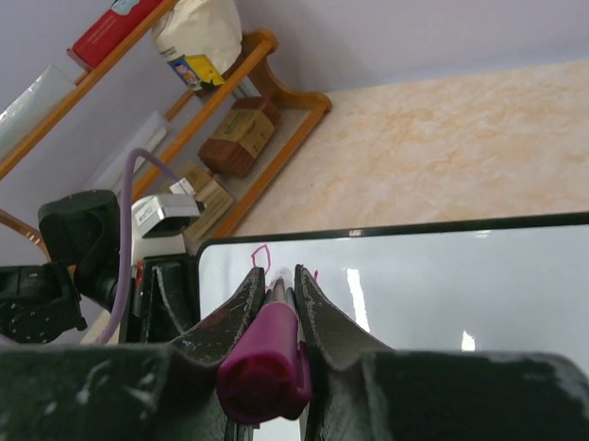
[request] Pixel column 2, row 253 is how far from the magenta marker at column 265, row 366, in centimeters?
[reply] Close to 75.4 centimeters.
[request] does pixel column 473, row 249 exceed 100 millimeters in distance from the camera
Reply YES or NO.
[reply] YES.
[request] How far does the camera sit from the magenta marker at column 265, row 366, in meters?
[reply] Its depth is about 0.062 meters.
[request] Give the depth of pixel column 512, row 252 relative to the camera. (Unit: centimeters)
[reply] Around 16.8 centimeters.
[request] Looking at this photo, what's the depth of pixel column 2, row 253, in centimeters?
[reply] It's roughly 62.6 centimeters from the lens.
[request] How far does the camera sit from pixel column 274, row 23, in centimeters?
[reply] Around 67.6 centimeters.
